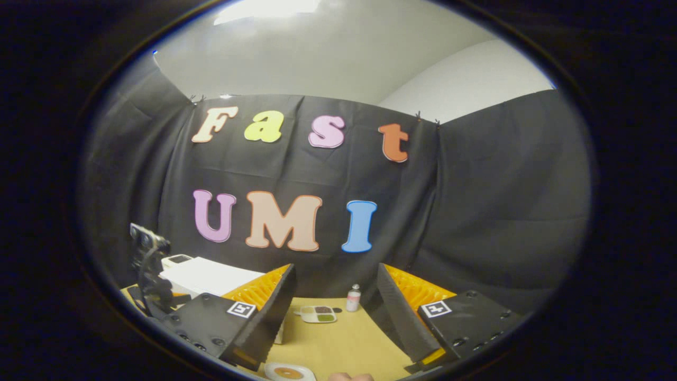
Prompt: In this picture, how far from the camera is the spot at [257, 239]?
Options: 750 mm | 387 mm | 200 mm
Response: 750 mm

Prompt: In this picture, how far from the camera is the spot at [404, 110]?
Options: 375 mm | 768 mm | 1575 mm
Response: 1575 mm

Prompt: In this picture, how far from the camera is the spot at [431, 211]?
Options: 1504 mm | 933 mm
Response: 933 mm

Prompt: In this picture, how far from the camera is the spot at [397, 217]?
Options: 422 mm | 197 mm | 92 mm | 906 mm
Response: 906 mm

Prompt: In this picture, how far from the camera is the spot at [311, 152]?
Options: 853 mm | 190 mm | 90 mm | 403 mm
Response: 853 mm

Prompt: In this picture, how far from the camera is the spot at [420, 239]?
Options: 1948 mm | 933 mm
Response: 933 mm

